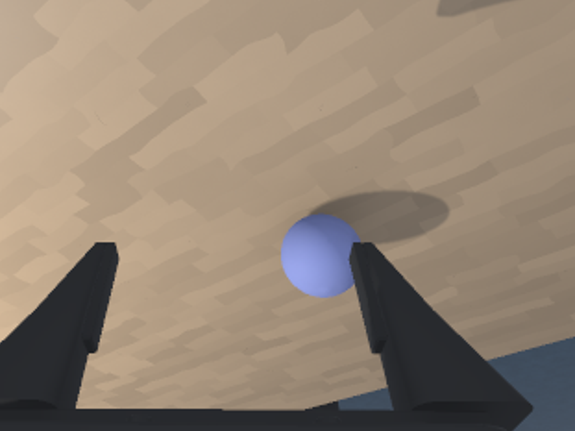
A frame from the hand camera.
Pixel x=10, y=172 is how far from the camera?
0.199 meters

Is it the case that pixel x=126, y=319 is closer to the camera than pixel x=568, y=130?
no

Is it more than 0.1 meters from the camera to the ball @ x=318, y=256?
yes

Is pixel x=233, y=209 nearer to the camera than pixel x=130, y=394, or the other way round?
pixel x=233, y=209

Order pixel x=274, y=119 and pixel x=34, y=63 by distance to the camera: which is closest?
pixel x=34, y=63

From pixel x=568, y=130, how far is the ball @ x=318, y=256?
0.120 meters

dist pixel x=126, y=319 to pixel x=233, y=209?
0.130 meters

